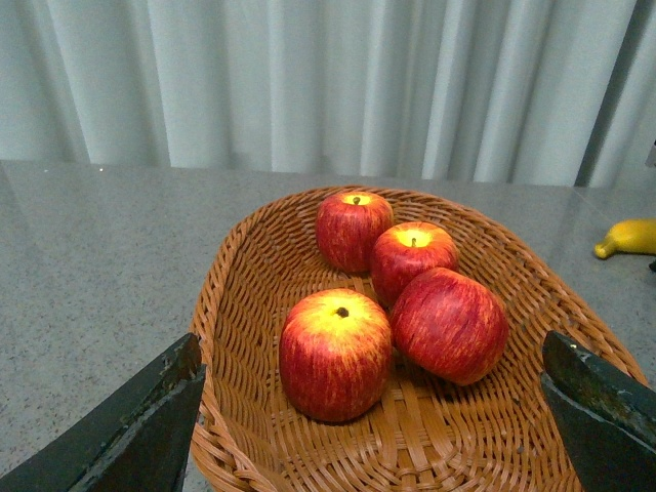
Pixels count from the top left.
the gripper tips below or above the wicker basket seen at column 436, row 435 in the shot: Above.
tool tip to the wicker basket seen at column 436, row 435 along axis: 7 centimeters.
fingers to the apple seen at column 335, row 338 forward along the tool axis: 9 centimeters.
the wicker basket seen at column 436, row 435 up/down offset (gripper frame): Down by 14 centimeters.
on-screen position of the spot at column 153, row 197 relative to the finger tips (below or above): Above.
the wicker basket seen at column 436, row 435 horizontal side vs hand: Right.
